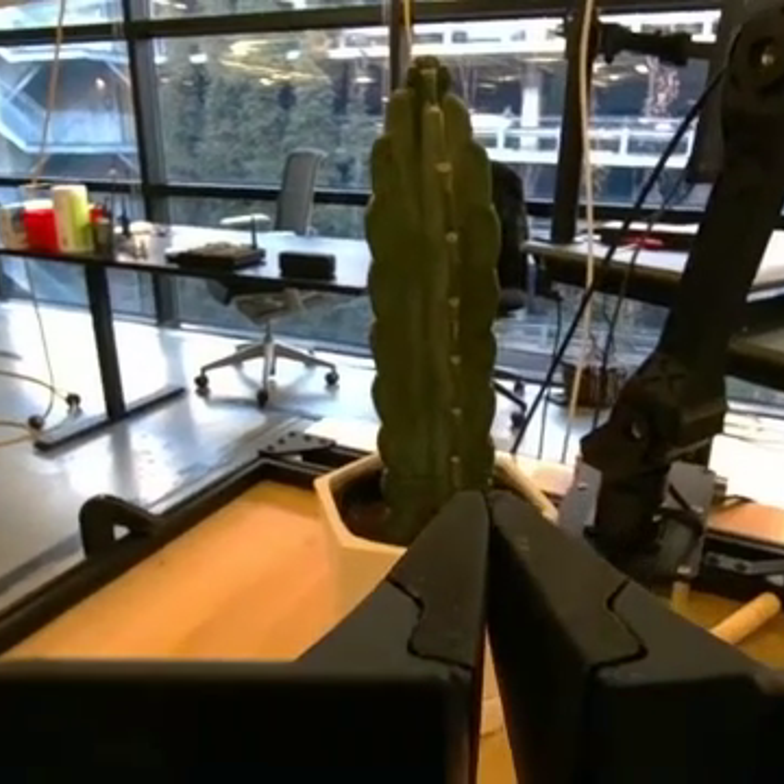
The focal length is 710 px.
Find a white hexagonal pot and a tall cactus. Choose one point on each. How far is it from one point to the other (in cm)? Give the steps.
White hexagonal pot: pixel (360, 556), depth ≈ 37.0 cm
Tall cactus: pixel (430, 221), depth ≈ 34.0 cm
Gap across the image ≈ 17.2 cm
Depth gap = 37.0 - 34.0 = 3.0 cm
Distance = √(gap across the image² + depth gap²) = √(17.2² + 3.0²) = 17.5 cm
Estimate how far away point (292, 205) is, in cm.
329.9
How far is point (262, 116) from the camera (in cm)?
353.7
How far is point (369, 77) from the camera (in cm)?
326.8
